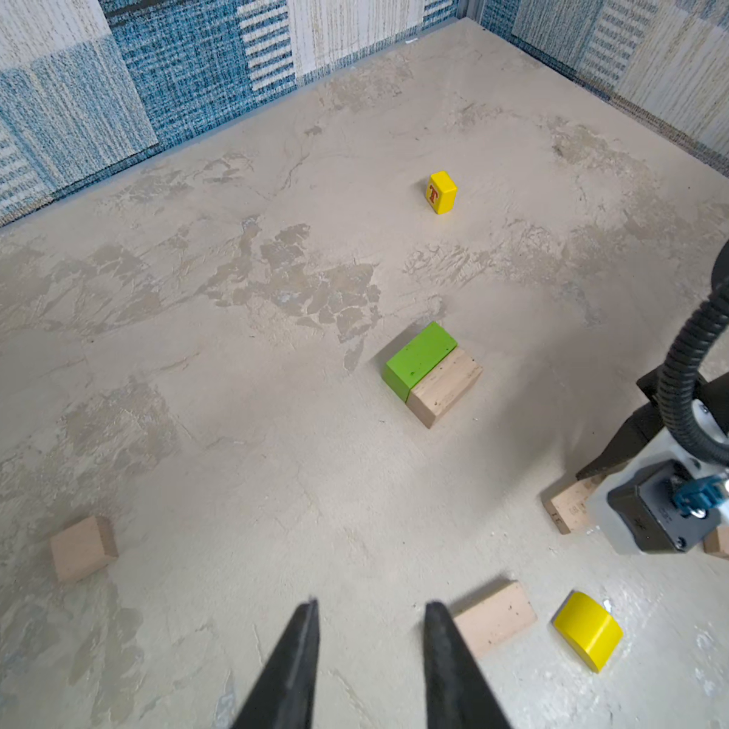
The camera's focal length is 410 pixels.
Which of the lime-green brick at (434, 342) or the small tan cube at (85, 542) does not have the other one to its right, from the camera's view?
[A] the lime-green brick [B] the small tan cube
A
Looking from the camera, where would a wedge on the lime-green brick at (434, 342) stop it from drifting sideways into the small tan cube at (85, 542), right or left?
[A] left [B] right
A
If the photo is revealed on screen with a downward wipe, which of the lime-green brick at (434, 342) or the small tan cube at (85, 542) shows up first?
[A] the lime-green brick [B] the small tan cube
A
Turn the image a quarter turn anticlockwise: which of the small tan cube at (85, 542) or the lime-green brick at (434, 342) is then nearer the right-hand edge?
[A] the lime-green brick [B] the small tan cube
B
